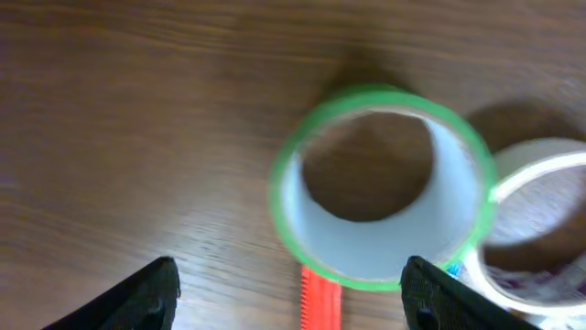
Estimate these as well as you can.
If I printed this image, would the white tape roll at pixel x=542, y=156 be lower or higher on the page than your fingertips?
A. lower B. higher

B

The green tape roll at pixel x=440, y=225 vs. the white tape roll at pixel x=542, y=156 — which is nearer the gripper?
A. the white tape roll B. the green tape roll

B

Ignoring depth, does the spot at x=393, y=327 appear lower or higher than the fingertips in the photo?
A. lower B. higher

A

